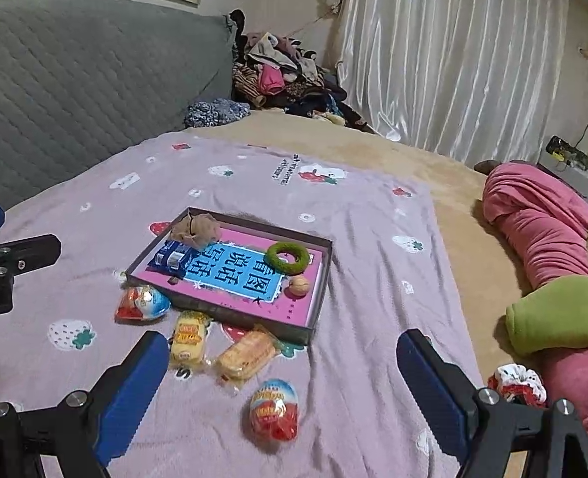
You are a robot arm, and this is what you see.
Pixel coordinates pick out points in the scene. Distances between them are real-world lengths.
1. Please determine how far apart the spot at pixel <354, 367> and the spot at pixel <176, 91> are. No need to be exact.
135 centimeters
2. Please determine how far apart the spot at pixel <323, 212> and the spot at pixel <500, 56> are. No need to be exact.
271 centimeters
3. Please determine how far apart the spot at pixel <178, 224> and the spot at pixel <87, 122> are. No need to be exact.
62 centimeters
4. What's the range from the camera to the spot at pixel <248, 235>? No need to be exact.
61 centimeters
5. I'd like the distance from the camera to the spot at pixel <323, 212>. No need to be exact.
72 centimeters
